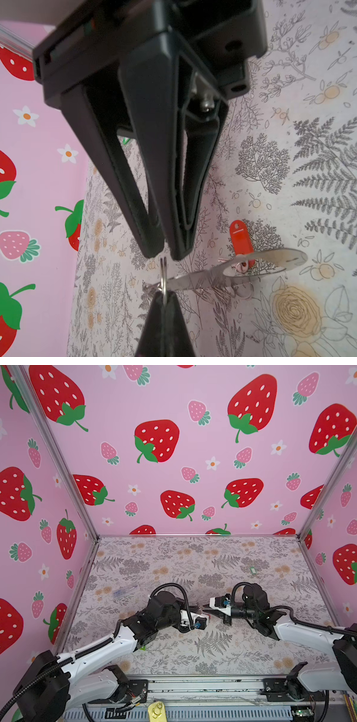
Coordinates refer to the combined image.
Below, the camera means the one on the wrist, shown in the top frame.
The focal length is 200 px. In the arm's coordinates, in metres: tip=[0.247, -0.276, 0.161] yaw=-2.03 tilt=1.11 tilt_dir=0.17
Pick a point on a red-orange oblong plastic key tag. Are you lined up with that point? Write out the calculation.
Red-orange oblong plastic key tag: pixel (239, 237)
Where the gripper would land if lowered straight down: (289, 282)
Gap right in the image ≈ -0.041 m
Gap up in the image ≈ 0.041 m
Image right, in the arm's axes = (cos(yaw), sin(yaw)) = (cos(-2.03), sin(-2.03)) = (-0.443, -0.896)
Image up, in the arm's axes = (-sin(yaw), cos(yaw)) = (0.896, -0.443)
Move = gap right · image right + gap up · image up = -0.041 · (-0.443, -0.896) + 0.041 · (0.896, -0.443) = (0.055, 0.019) m
New position = tip + move = (0.247, -0.276) + (0.055, 0.019) = (0.302, -0.257) m
Length of the move = √(0.055² + 0.019²) = 0.058 m
Lined up (within 0.02 m)? 0.058 ≥ 0.02, so no
